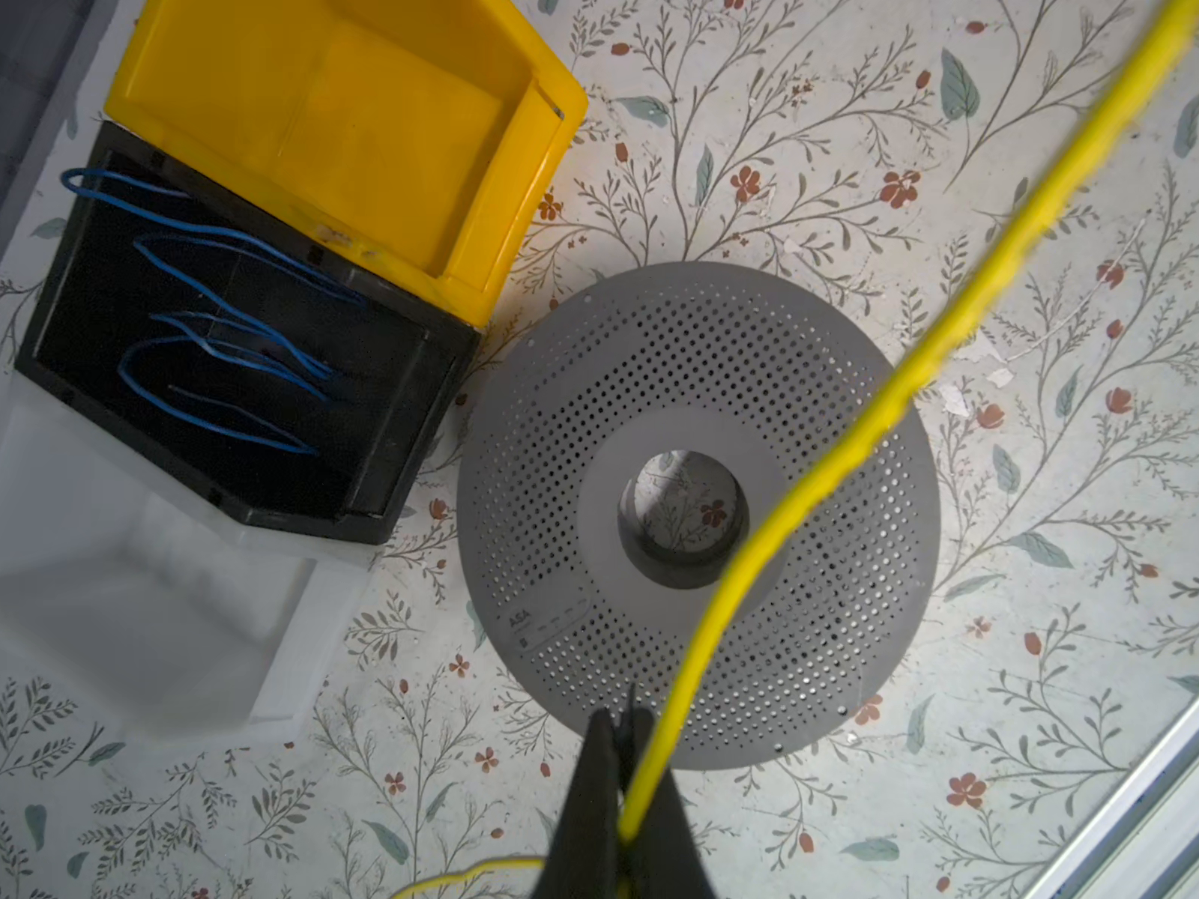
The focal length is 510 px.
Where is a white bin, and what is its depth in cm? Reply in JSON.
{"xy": [180, 613], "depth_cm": 30.9}
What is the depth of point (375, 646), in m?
0.309
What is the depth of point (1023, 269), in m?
0.247
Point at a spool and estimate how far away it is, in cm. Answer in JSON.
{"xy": [701, 357], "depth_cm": 20.7}
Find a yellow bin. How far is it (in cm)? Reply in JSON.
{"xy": [386, 120], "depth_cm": 28.8}
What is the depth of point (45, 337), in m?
0.239
